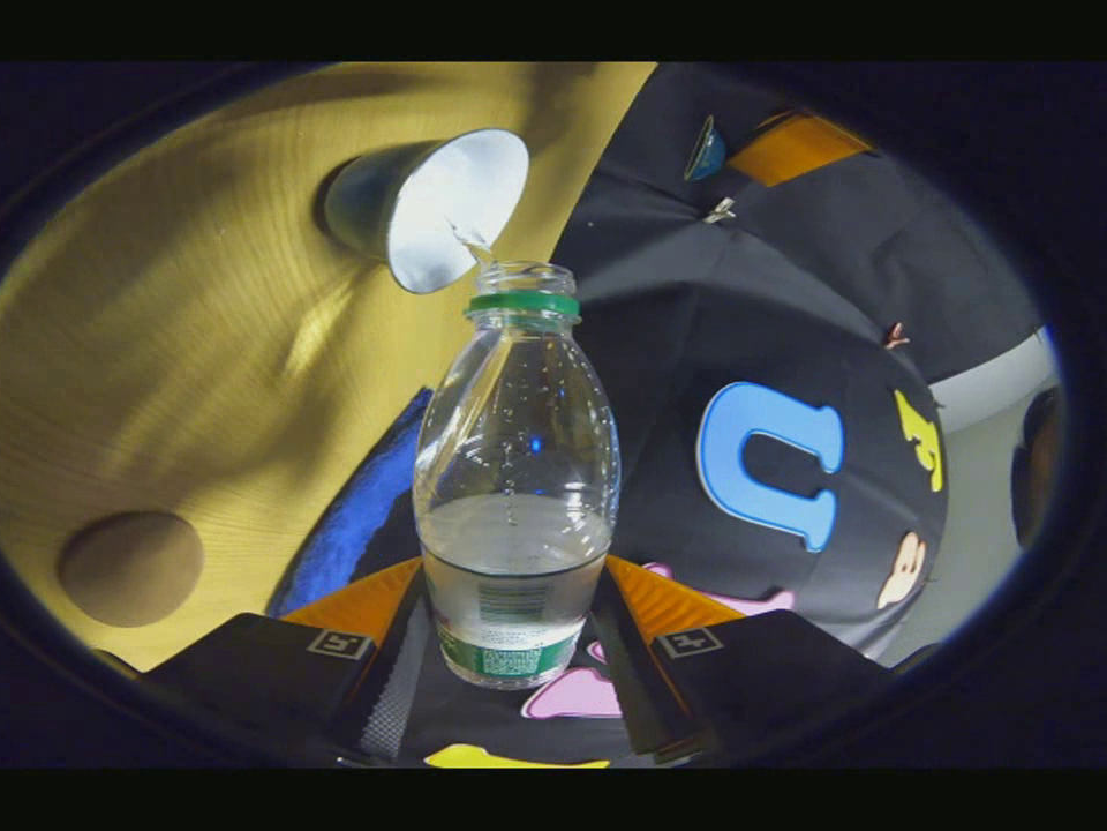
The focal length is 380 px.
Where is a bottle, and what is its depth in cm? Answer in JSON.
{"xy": [516, 483], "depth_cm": 9.7}
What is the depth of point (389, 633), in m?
0.091
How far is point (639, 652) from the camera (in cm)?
8.0
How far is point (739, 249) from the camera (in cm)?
55.9
